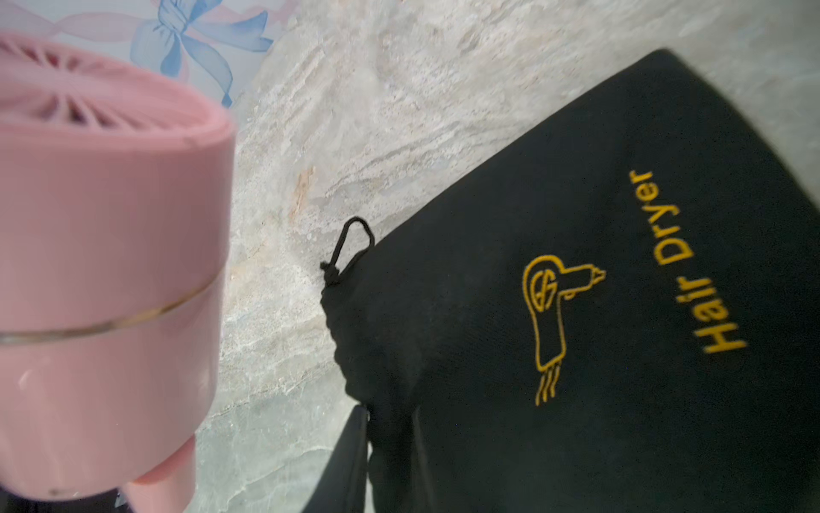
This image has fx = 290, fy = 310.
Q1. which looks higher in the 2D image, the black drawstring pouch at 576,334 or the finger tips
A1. The black drawstring pouch at 576,334.

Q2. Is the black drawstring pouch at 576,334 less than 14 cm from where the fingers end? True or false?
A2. True.

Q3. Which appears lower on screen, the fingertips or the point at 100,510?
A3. The point at 100,510.

